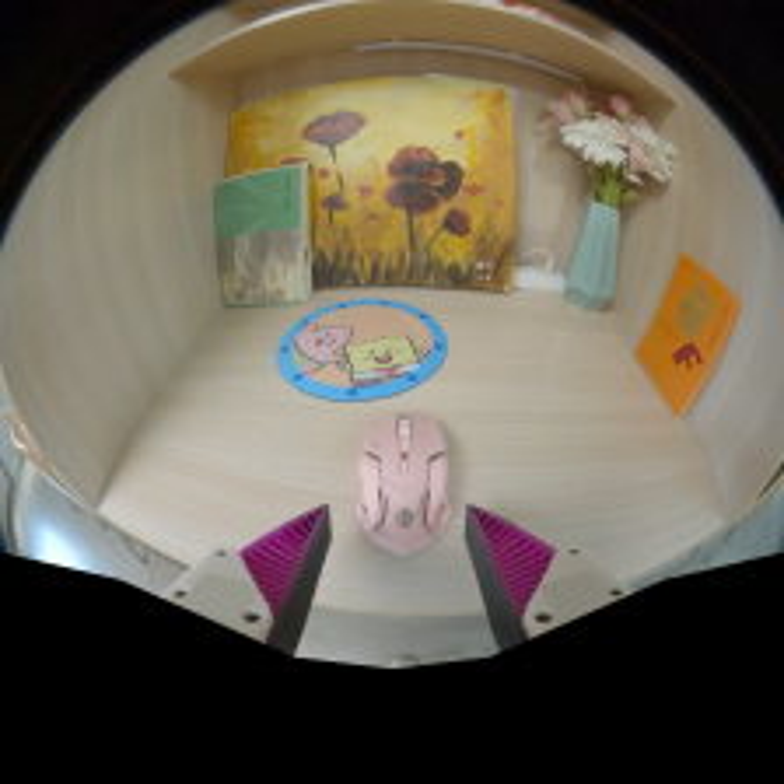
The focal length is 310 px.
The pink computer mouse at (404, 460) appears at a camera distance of 0.212 m.
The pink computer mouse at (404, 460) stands 0.040 m high.
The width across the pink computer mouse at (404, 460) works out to 0.062 m.
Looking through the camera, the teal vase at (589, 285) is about 0.410 m away.
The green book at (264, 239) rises 0.219 m from the table.
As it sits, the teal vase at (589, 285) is 0.189 m tall.
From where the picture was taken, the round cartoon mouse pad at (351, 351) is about 0.368 m away.
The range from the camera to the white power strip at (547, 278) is 0.498 m.
